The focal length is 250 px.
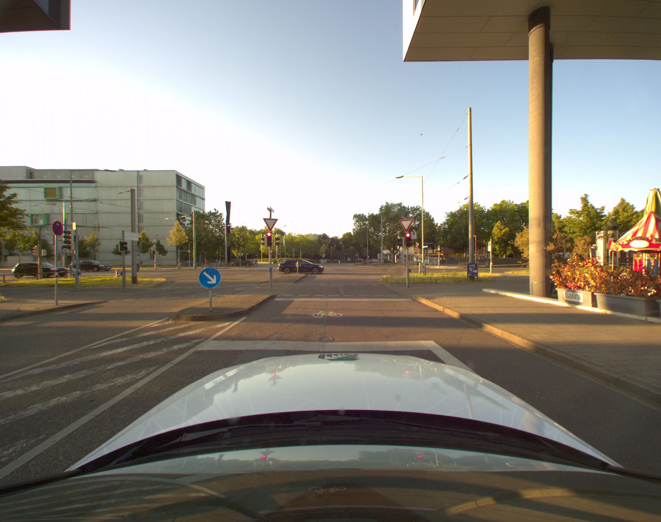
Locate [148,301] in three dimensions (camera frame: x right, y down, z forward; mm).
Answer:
(-8077, 1773, 10696)

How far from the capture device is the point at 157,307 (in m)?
8.83

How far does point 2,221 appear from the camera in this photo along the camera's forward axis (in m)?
23.8

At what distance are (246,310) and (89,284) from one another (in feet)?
57.3

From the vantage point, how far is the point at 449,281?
16771mm

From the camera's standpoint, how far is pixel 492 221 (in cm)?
6335

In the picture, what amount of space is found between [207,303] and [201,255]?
7171 centimetres

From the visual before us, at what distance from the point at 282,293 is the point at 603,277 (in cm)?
1104

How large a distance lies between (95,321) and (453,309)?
401 inches

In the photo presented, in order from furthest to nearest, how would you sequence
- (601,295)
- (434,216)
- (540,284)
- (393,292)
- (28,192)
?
(28,192), (434,216), (393,292), (540,284), (601,295)

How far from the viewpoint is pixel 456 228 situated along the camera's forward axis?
60608 mm

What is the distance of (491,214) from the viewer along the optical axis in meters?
65.6

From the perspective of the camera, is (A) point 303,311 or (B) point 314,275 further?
(B) point 314,275

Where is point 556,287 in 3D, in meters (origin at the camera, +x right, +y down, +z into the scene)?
(6.93, 0.86, 7.74)

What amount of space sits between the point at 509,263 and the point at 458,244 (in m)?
24.1

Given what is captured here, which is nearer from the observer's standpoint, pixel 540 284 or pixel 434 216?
pixel 540 284

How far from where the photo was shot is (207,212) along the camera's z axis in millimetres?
72791

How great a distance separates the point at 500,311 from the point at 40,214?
105690 millimetres

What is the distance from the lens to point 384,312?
7.38 metres

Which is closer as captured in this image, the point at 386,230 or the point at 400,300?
the point at 400,300

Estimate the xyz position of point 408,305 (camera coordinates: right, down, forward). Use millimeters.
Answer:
(2571, 1587, 8618)

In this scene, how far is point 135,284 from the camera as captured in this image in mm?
16882

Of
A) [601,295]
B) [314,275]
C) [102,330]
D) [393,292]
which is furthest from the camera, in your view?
[314,275]
